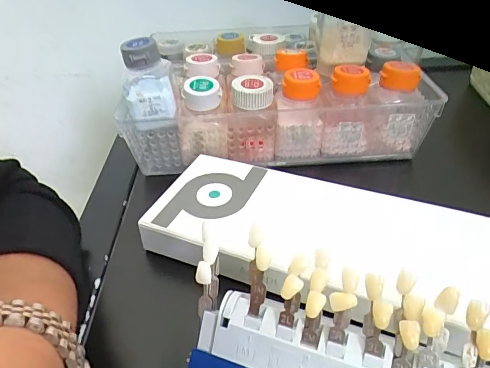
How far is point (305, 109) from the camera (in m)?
0.310
